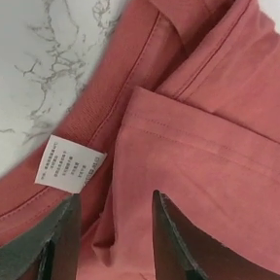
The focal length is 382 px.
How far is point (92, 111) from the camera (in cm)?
19.7
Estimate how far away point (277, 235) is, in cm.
27.8
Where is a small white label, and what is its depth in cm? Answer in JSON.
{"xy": [69, 161], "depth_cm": 19.7}
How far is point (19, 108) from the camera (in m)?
0.184
